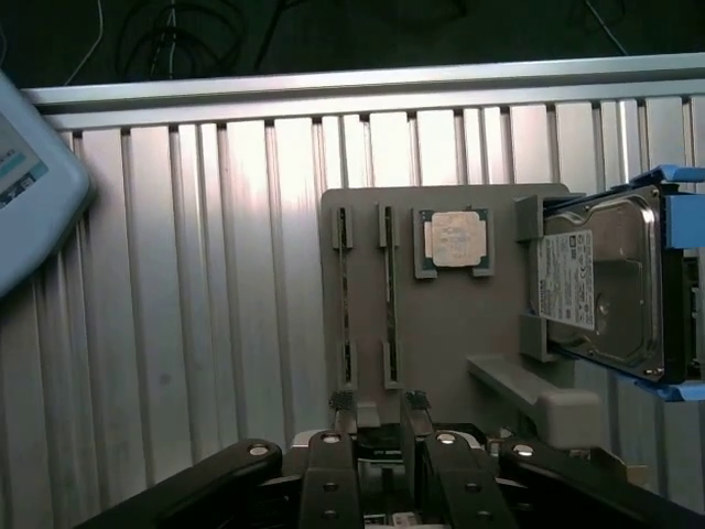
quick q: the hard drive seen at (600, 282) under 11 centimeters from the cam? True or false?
false
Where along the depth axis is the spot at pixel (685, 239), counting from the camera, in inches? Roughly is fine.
around 8 inches
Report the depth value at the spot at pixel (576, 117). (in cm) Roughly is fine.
around 37 centimeters
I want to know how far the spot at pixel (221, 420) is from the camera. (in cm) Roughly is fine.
around 36 centimeters
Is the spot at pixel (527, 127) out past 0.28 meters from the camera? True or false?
true
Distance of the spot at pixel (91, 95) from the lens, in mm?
around 357 millimeters
